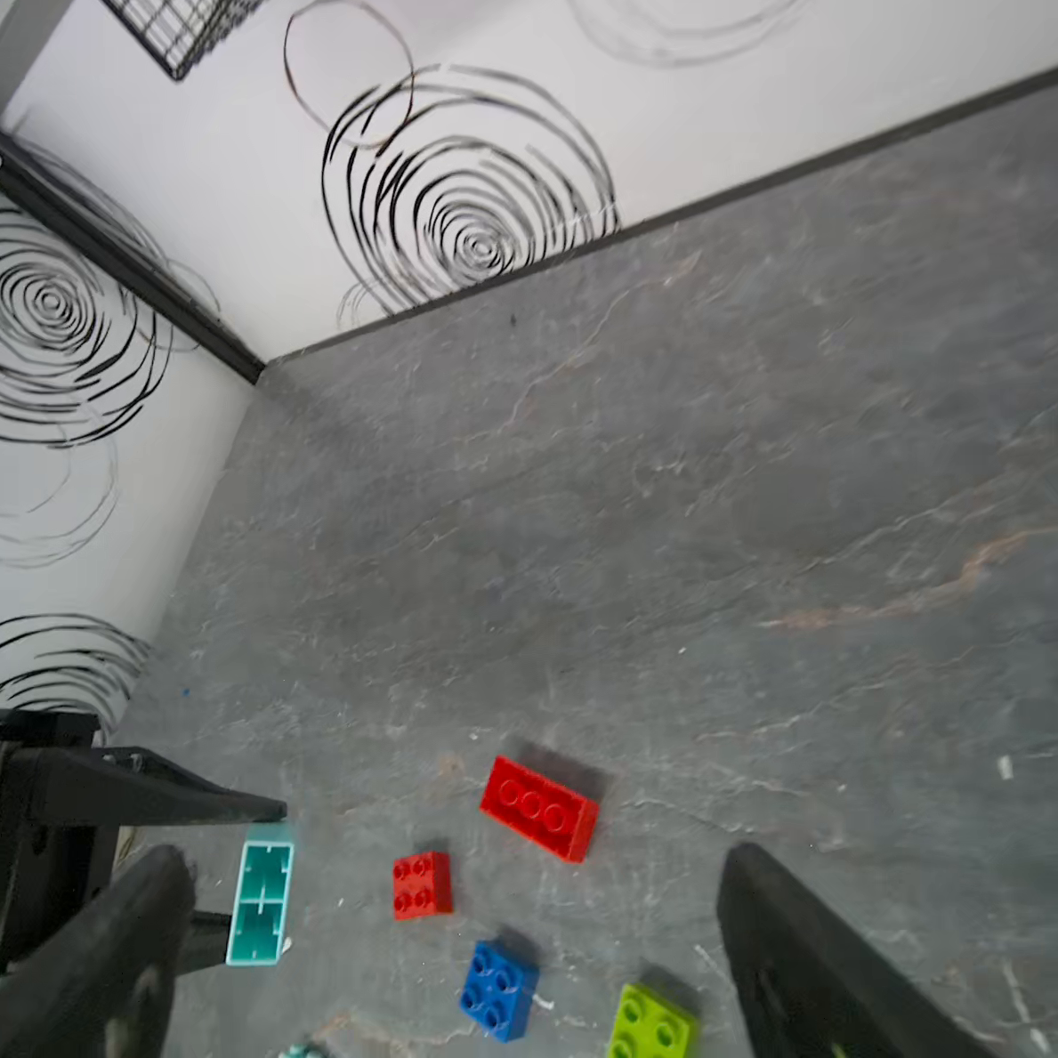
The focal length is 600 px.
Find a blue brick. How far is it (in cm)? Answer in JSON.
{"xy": [496, 1000], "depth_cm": 31.6}
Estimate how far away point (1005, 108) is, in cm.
37.6
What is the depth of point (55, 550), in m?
0.709
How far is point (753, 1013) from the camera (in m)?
0.086
